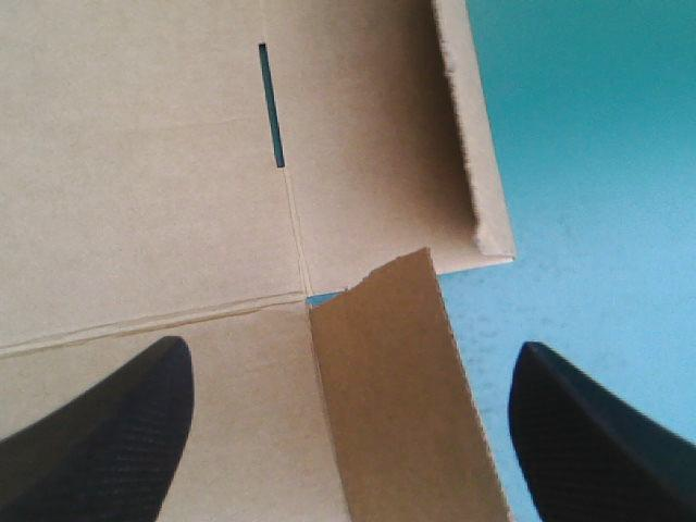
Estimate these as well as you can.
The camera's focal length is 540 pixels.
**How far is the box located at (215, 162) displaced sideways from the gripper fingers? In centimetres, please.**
left by 5.9 centimetres

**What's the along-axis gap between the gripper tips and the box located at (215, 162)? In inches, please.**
5.1 inches

